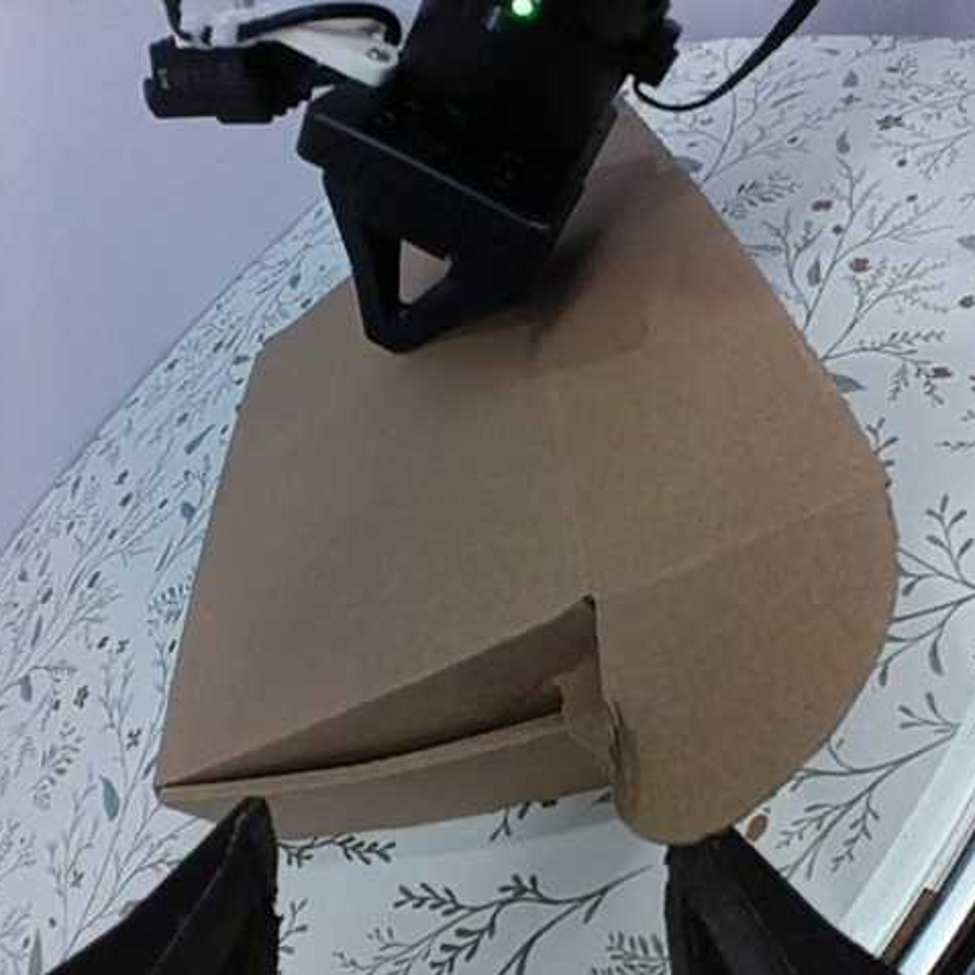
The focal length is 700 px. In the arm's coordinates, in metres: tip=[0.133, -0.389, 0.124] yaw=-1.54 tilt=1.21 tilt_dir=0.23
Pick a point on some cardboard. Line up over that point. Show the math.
Cardboard: pixel (555, 551)
Going straight down, the gripper lands at: (661, 905)
Gap right in the image ~ 0.008 m (as if seen from straight overhead; perspective puts the point's pixel left of the landing spot)
Gap up in the image ~ 0.065 m
Image right, in the arm's axes = (cos(yaw), sin(yaw)) = (cos(-1.54), sin(-1.54)) = (0.031, -1.000)
Image up, in the arm's axes = (-sin(yaw), cos(yaw)) = (1.000, 0.031)
Move = gap right * image right + gap up * image up = 0.008 * (0.031, -1.000) + 0.065 * (1.000, 0.031) = (0.065, -0.006) m
Target = tip + move = (0.133, -0.389) + (0.065, -0.006) = (0.198, -0.395) m
Distance to move = sqrt(0.065**2 + (-0.006)**2) = 0.065 m
Already lined up (within 0.02 m)? 0.065 >= 0.02, so no
